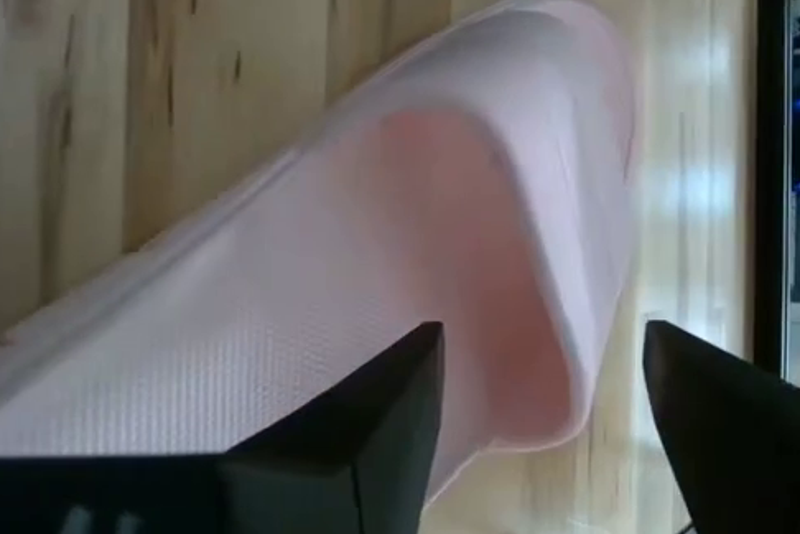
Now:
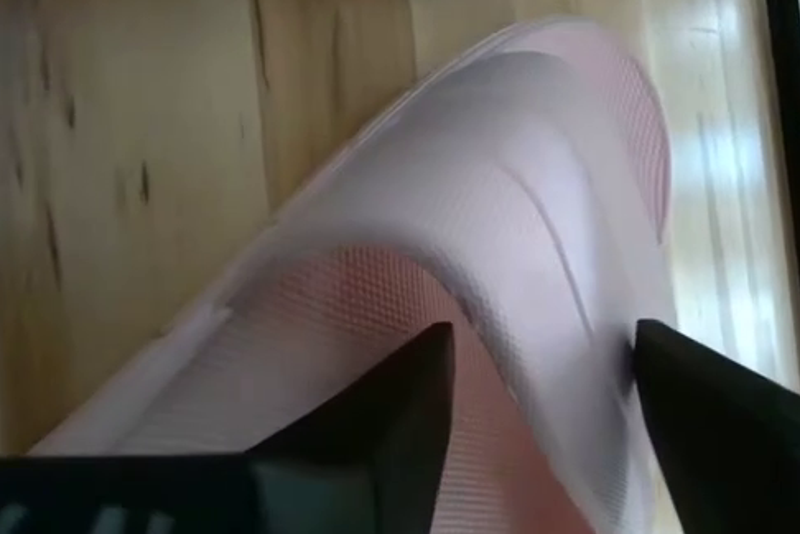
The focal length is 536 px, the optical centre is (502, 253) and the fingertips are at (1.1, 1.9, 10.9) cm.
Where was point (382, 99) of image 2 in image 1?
[422, 34]
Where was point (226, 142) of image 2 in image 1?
[299, 49]
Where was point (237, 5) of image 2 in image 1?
out of view
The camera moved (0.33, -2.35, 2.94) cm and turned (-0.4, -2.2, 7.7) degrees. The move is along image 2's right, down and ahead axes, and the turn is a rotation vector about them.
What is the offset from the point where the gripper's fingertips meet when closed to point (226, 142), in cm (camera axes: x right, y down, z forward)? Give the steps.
Match in image 1: (299, 49)
Lens distortion: small
Without the rotation = (299, 49) rotated by (0.4, 2.2, -7.7) degrees = (296, 75)
Shift in x = 296 - 226 = 70 px
Pixels from centre = 296 - 502 = -206 px
Depth = (focal length * move right - pixels from centre * move ahead) / shift = (536 * 0.33 - (-206) * 2.94) / 70 = (176.88 - (-605.64)) / 70 = 782.52 / 70 = 11.2 cm
Right of the camera = (x - centre x) * depth / focal length = (226 - 502) * 11.2 / 536 = -5.8 cm
Down from the camera = (y - centre y) * depth / focal length = (142 - 253) * 11.2 / 536 = -2.3 cm
Offset = (right, down, depth) - fingertips = (-5.8, -2.3, 11.2) - (1.1, 1.9, 10.9) = (-6.9, -4.2, 0.3) cm
Between the fingers? no
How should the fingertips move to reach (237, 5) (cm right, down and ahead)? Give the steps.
Match in image 1: out of view, so can't triangulate
Depth by eye ≈ 11.4 cm
Right of the camera = (x - centre x) * depth / focal length = (237 - 502) * 11.4 / 536 = -5.6 cm
Down from the camera = (y - centre y) * depth / focal length = (5 - 253) * 11.4 / 536 = -5.3 cm
Offset = (right, down, depth) - fingertips = (-5.6, -5.3, 11.4) - (1.1, 1.9, 10.9) = (-6.7, -7.2, 0.5) cm
Between the fingers? no
